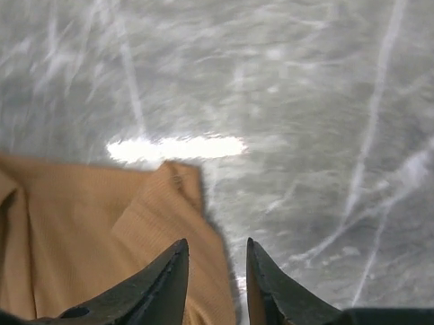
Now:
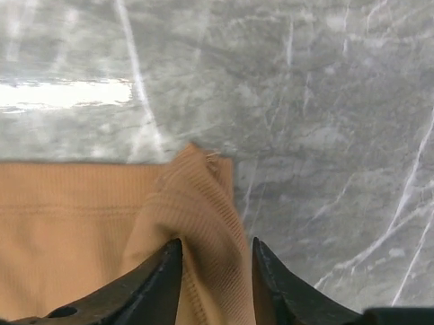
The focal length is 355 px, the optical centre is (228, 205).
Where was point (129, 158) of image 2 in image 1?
[130, 158]
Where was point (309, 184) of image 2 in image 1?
[261, 182]
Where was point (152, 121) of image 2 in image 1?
[144, 132]
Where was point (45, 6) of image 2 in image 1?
[85, 64]
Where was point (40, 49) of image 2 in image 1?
[81, 89]
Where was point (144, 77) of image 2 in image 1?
[139, 103]
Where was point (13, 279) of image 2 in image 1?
[56, 240]
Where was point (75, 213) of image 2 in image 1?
[95, 196]
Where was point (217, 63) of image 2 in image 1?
[186, 90]
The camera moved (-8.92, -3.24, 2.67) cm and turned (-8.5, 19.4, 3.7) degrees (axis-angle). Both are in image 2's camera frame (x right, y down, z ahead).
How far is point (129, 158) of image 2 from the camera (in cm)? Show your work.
Match in image 1: (130, 158)
Lens distortion: small
With the camera's turn undone = (130, 158) rotated by (8.5, -19.4, -3.7) degrees = (-31, 101)
Disparity in x = -31 - 129 = -160 px
Pixels from centre = -31 - 228 = -259 px
Depth = (focal length × move right - pixels from centre × move ahead) / disparity = (355 × (-8.92) - (-259) × 2.67) / (-160) = (-3166.6 - (-691.53)) / (-160) = -2475.07 / (-160) = 15.5 cm
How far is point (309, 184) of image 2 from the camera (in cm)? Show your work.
Match in image 1: (261, 182)
Lens distortion: small
With the camera's turn undone = (261, 182) rotated by (8.5, -19.4, -3.7) degrees = (135, 128)
Disparity in x = 135 - 309 = -174 px
Pixels from centre = 135 - 228 = -93 px
Depth = (focal length × move right - pixels from centre × move ahead) / disparity = (355 × (-8.92) - (-93) × 2.67) / (-174) = (-3166.6 - (-248.31)) / (-174) = -2918.29 / (-174) = 16.8 cm
